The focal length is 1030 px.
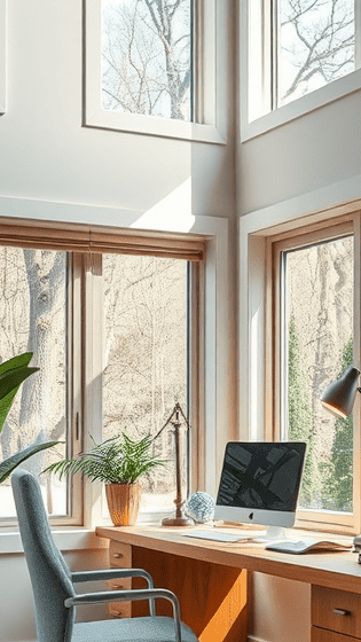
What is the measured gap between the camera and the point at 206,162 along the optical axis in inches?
205

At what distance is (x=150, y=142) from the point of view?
5.06 metres

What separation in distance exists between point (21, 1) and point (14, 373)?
3.03 meters

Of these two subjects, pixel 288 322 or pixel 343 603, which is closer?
pixel 343 603

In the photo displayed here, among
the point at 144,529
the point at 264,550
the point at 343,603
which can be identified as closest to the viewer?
the point at 343,603

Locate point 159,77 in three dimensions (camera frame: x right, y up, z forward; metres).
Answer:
(-0.10, 1.21, 5.26)

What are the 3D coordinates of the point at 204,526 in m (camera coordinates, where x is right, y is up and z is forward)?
(0.11, -0.96, 4.73)

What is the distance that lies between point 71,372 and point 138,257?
0.67 metres

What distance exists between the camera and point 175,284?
17.2 ft

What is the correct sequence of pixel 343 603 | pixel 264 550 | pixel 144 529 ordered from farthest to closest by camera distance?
pixel 144 529
pixel 264 550
pixel 343 603

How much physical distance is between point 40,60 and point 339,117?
4.70 feet

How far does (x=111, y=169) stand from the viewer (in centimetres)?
495

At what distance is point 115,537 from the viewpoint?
181 inches

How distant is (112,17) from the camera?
5149mm

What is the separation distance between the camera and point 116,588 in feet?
15.6

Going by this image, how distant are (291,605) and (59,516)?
1191 millimetres

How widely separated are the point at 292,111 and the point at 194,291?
107 cm

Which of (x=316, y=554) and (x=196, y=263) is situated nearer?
(x=316, y=554)

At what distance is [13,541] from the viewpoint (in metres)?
4.61

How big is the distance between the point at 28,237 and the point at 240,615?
2.03m

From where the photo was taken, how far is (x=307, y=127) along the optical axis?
4.59 meters

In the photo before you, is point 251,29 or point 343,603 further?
point 251,29

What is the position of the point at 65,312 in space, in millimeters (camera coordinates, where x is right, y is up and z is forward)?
(-548, 39, 4990)
